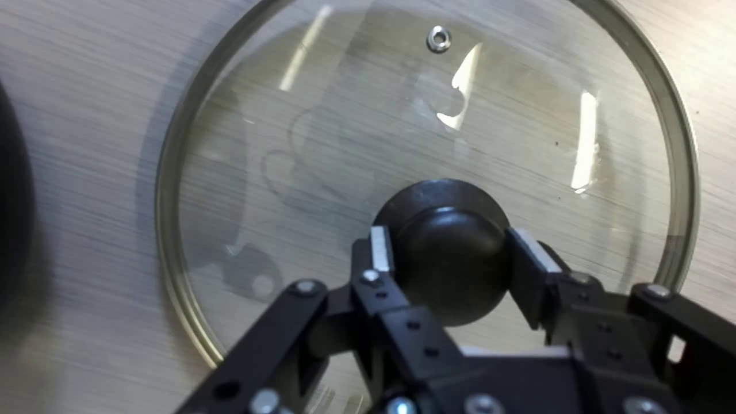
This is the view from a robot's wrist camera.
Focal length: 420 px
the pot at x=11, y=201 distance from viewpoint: 18.0 centimeters.
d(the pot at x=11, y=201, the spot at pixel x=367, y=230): 15.7 centimeters.
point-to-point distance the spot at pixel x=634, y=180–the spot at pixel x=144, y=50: 25.5 centimeters.
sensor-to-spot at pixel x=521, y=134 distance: 21.7 centimeters.
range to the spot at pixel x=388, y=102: 20.7 centimeters.
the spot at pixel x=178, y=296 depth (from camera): 21.3 centimeters.
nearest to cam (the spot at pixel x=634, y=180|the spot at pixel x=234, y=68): The spot at pixel x=234, y=68.
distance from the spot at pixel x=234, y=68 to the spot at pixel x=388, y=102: 7.4 centimeters.
